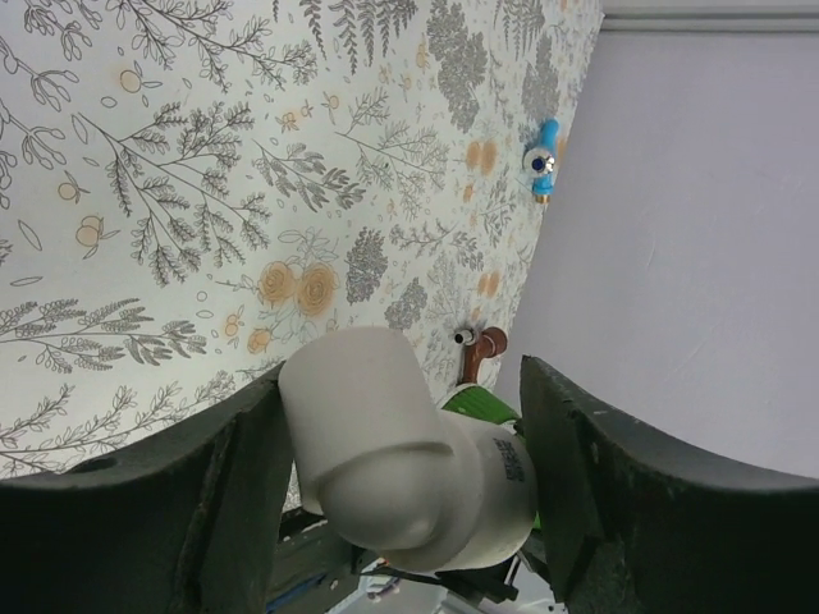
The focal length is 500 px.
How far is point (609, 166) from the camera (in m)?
0.810
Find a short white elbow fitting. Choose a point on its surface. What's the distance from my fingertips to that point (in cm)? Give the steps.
Where the fingertips would meet: pixel (410, 374), depth: about 14.9 cm
Short white elbow fitting: pixel (422, 485), depth: about 9.7 cm
Forward = object depth - fingertip depth = 9.7 - 14.9 = -5.2 cm
Right of the fingertips: about 0.3 cm
Down from the fingertips: about 1.5 cm
Straight-line distance = sqrt(forward^2 + right^2 + down^2) = sqrt((-5.2)^2 + 0.3^2 + 1.5^2) = 5.4 cm
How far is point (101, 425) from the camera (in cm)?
24.5
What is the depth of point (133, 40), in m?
0.211
